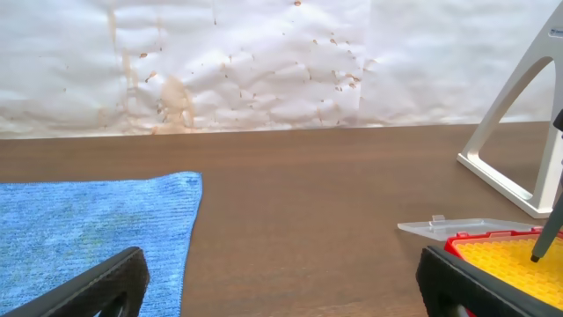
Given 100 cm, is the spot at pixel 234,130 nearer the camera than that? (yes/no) yes
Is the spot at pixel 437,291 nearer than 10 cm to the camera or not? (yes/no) yes
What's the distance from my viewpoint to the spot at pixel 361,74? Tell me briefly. The depth is 60.1 cm.
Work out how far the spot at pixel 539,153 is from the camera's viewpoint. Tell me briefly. The spot at pixel 539,153 sits about 55.0 cm away.
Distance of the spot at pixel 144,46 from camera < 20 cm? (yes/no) no
